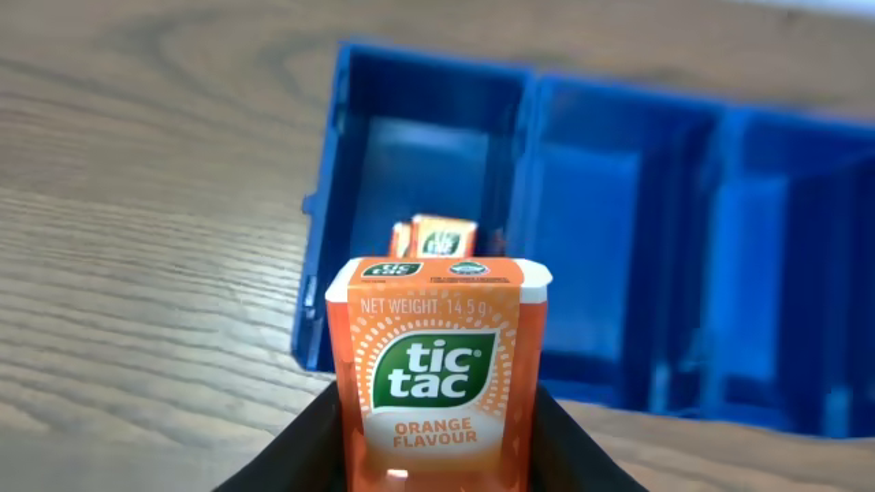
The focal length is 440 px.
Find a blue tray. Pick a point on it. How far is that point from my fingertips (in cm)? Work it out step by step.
Where the fingertips would meet: at (429, 411), depth ≈ 9.6 cm
Blue tray: at (688, 204), depth ≈ 25.5 cm
Forward = object depth − fingertip depth = 25.5 − 9.6 = 15.9 cm
Right of the fingertips ≈ 15.0 cm
Down from the fingertips ≈ -6.1 cm
Total distance = √(forward² + right² + down²) = √(15.9² + 15.0² + (-6.1)²) = 22.7 cm
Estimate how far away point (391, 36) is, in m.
0.32
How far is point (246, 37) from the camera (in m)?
0.31
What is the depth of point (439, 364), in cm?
8.0
